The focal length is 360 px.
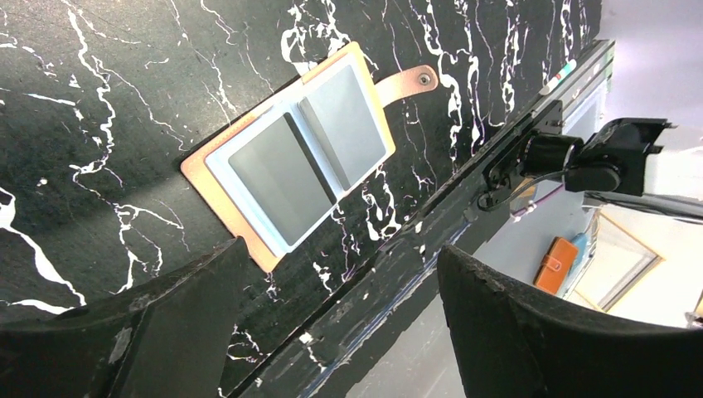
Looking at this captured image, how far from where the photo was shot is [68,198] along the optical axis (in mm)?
186

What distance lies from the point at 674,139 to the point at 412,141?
0.933ft

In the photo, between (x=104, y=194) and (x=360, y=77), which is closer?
(x=104, y=194)

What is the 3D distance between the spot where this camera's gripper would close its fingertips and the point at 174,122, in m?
0.131

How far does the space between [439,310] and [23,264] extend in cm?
42.8

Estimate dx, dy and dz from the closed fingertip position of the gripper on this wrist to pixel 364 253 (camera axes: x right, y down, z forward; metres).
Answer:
(0.021, 0.031, 0.198)

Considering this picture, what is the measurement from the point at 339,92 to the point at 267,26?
6.7cm

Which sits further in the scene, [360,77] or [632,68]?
[632,68]

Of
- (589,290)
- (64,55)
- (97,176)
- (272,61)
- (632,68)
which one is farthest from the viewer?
(589,290)

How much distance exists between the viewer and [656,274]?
8.138 feet

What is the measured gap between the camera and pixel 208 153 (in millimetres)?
220

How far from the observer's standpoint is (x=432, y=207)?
1.319ft

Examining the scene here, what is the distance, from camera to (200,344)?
0.102m

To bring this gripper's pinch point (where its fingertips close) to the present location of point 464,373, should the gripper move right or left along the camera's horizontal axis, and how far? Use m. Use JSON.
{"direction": "right", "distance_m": 0.040}

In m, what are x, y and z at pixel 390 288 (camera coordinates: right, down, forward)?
(0.049, 0.094, 0.393)

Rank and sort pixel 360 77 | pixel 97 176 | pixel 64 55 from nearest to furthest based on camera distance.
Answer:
1. pixel 64 55
2. pixel 97 176
3. pixel 360 77

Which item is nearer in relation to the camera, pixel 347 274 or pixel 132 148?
pixel 132 148

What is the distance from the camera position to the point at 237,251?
136 mm

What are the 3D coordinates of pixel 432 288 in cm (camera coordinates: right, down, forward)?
(10.9, 10.7, 44.5)

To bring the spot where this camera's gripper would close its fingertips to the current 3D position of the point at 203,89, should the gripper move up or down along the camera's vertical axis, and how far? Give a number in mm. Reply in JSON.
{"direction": "up", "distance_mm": 86}

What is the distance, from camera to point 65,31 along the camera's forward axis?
16.8cm

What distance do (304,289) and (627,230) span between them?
3.164m

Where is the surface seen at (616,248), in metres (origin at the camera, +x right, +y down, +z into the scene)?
(2.045, 0.345, 2.669)

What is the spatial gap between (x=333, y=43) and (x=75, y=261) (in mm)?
216

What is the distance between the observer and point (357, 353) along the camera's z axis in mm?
384

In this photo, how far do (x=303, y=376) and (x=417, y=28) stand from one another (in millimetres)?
337

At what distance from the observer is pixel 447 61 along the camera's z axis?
349 mm
